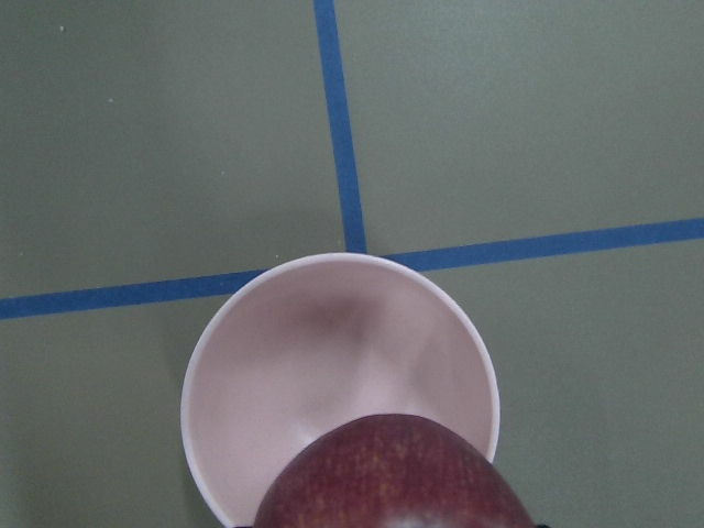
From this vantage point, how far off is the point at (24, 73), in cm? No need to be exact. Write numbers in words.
twenty-five centimetres
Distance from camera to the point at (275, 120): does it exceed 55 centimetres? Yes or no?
no
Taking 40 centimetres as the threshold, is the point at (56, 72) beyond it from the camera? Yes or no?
no
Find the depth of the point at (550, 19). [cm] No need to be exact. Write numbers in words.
twenty-five centimetres
